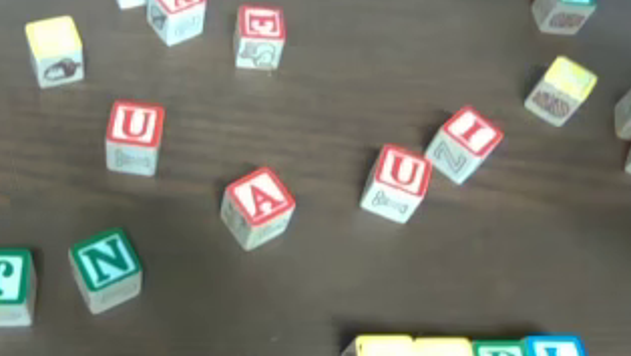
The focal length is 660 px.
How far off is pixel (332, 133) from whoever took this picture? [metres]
Roughly 0.437 m.
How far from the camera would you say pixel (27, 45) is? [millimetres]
It's 416 mm away.
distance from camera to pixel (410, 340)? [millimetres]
Roughly 339 mm from the viewpoint.
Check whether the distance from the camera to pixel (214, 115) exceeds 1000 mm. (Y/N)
N
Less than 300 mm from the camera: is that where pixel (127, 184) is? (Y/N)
N
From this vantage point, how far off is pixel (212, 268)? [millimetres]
Estimated at 364 mm.
